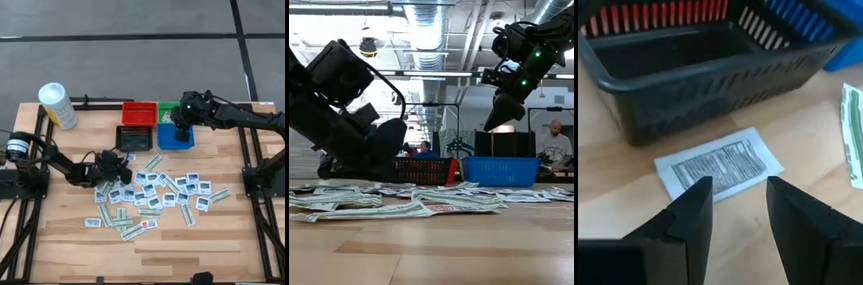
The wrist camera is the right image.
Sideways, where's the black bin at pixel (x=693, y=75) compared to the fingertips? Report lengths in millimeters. 18 to the left
